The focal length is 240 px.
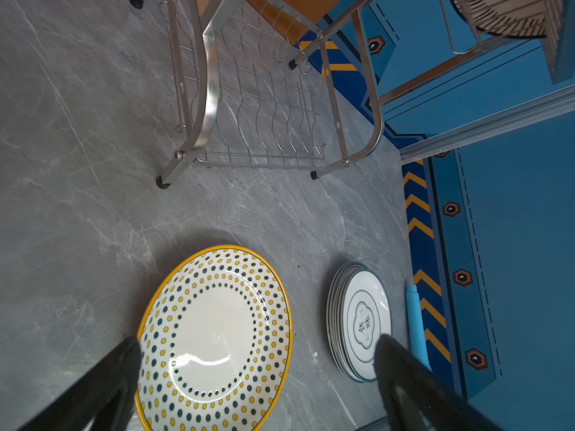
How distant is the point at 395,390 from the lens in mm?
91

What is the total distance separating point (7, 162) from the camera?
0.18 metres

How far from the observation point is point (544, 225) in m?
0.69

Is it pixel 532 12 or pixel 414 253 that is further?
pixel 414 253

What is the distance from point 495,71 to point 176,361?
878mm

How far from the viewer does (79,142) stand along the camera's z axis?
224 mm

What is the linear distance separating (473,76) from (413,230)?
0.44m

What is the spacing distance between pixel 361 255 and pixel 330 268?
0.423 ft

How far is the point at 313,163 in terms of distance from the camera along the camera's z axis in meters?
0.52

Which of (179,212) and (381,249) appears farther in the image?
(381,249)

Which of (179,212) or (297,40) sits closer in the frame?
(179,212)

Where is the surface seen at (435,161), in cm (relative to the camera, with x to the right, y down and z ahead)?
(50.2, -17.3, 89.6)

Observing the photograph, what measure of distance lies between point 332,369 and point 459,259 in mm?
558

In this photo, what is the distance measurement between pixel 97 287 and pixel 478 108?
3.217 feet

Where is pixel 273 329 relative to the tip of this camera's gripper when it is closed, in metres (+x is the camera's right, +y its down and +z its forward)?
(-0.010, 0.101, 0.250)

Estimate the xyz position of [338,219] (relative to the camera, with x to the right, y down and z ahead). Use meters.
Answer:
(0.108, 0.008, 0.547)

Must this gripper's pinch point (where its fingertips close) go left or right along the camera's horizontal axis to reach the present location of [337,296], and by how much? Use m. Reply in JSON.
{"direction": "right", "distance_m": 0.095}

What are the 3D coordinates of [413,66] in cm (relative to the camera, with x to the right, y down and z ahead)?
(30.4, -34.4, 63.1)

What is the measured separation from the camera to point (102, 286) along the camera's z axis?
221mm

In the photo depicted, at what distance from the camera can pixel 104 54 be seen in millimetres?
255

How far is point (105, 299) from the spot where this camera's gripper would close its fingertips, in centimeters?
21.3

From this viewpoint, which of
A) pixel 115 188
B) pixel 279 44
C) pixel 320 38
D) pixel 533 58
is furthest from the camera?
pixel 533 58

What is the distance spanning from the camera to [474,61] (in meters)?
0.62

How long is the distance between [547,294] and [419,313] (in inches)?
10.99

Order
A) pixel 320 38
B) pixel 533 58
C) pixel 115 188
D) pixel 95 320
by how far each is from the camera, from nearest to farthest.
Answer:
pixel 95 320 → pixel 115 188 → pixel 320 38 → pixel 533 58

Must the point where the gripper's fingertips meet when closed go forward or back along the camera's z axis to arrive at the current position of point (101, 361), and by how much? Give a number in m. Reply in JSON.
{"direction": "back", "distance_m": 0.023}

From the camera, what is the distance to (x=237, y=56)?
0.41 metres
